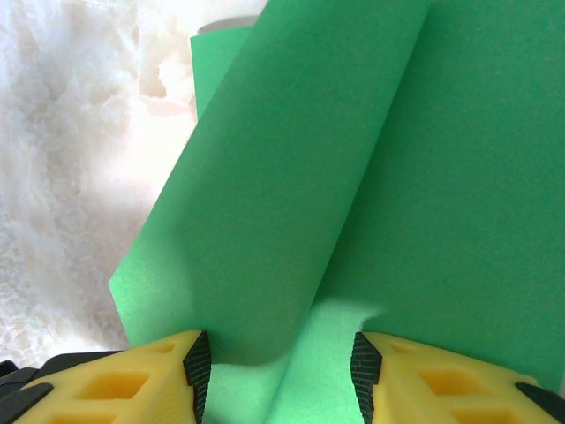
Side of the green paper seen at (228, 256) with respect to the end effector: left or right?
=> Left.
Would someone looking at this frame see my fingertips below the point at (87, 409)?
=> No.
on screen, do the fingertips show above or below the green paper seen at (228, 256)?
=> Below.
